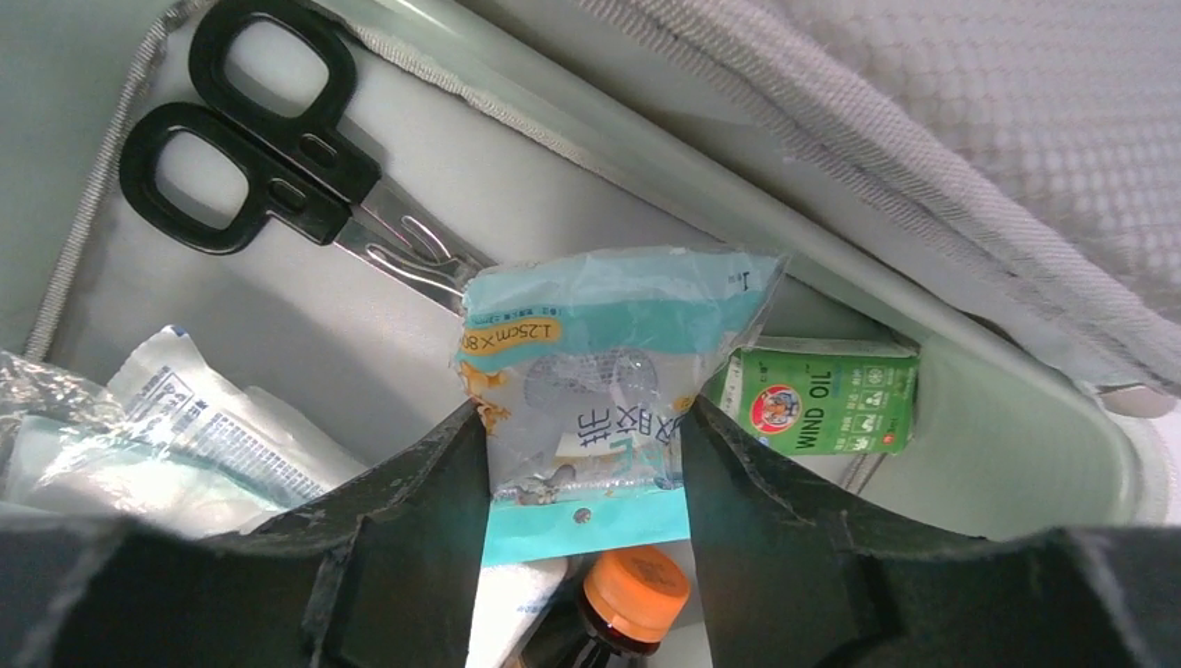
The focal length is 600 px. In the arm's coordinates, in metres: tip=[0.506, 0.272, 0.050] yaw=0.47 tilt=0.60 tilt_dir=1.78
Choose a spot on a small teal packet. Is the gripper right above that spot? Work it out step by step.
Small teal packet: pixel (605, 330)
Where the gripper would land: (588, 403)
Gap right in the picture ≈ -0.001 m
Gap up in the picture ≈ 0.027 m
Picture right, in the arm's axes = (cos(yaw), sin(yaw)) = (cos(0.47), sin(0.47)) = (0.892, 0.453)
Picture up, in the arm's axes = (-sin(yaw), cos(yaw)) = (-0.453, 0.892)
Move = gap right · picture right + gap up · picture up = -0.001 · (0.892, 0.453) + 0.027 · (-0.453, 0.892) = (-0.013, 0.024) m
New position = tip + move = (0.506, 0.272) + (-0.013, 0.024) = (0.493, 0.296) m
Distance to move = √((-0.013)² + 0.024²) = 0.027 m
Lined up (within 0.02 m)? 0.027 ≥ 0.02, so no
